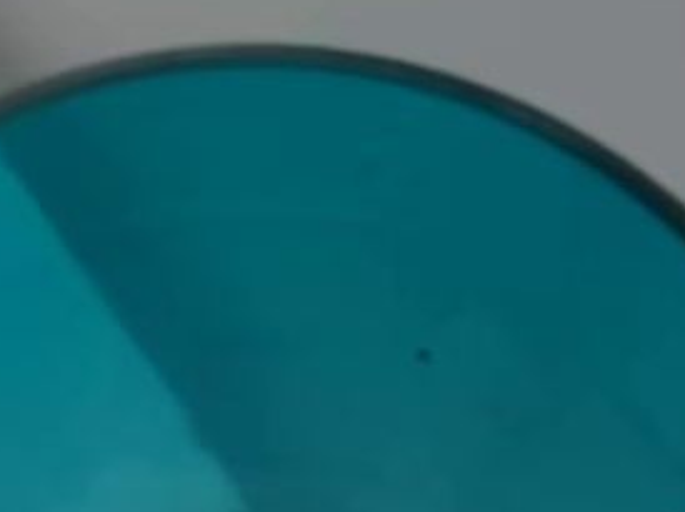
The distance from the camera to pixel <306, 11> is 449mm.
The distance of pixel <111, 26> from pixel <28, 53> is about 40mm.
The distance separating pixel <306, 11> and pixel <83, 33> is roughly 89mm.
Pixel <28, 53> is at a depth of 514mm.
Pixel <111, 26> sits 491mm from the camera.
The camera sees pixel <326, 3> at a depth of 445mm.
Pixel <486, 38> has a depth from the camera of 422mm.
